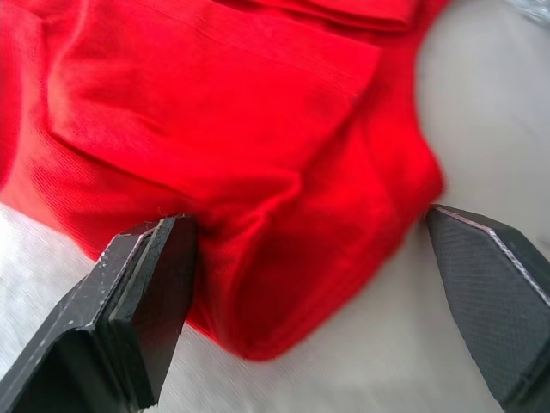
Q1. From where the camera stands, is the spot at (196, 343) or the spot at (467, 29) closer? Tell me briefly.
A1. The spot at (196, 343), I think.

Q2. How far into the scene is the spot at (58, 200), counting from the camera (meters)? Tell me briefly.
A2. Looks like 0.087 m.

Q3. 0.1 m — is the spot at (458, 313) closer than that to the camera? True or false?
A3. True.

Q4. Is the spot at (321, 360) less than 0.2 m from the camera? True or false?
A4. True.

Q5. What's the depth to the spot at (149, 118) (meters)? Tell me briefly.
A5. Close to 0.097 m.

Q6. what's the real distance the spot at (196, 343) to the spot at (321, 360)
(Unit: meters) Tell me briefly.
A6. Just about 0.033 m.

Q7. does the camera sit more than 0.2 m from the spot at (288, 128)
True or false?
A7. False.

